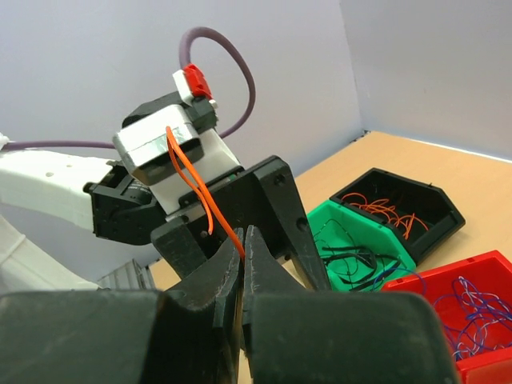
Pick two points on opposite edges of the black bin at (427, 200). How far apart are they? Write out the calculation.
True size ≈ 18.2 cm
Opposite edges: (361, 176), (445, 239)
Size in pixels = √((445 - 361)² + (239 - 176)²) = 105 px
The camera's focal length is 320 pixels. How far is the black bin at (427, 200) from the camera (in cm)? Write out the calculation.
Depth = focal length × true size / size in pixels = 320 × 18.2 / 105 = 55.5 cm
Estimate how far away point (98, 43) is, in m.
0.59
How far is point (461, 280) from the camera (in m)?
0.39
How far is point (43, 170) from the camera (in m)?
0.30
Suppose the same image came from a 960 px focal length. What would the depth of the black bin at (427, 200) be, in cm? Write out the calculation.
Depth = focal length × true size / size in pixels = 960 × 18.2 / 105 = 166.4 cm
